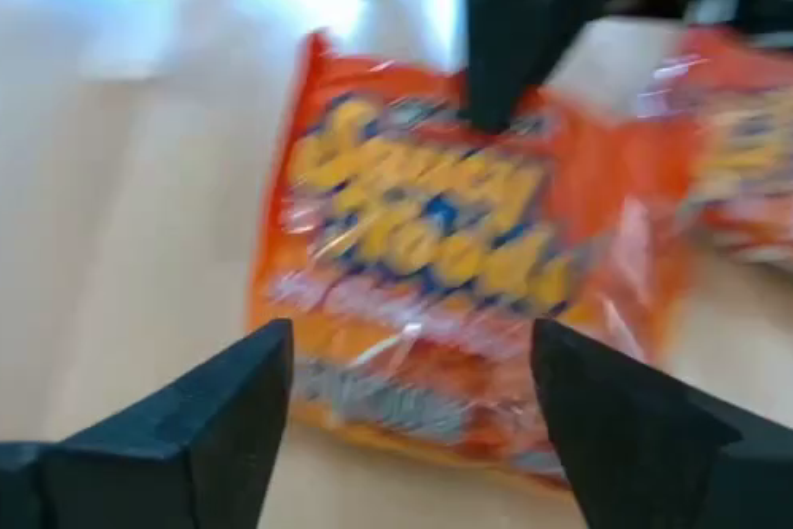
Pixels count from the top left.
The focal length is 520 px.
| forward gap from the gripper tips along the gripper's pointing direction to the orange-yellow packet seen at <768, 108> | 14.2 centimetres |
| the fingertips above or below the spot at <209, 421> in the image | Above |
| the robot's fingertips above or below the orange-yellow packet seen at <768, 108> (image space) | Below |
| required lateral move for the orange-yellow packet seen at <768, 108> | Right |
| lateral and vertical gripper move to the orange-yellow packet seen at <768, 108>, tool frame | 17.3 centimetres right and 3.6 centimetres up |
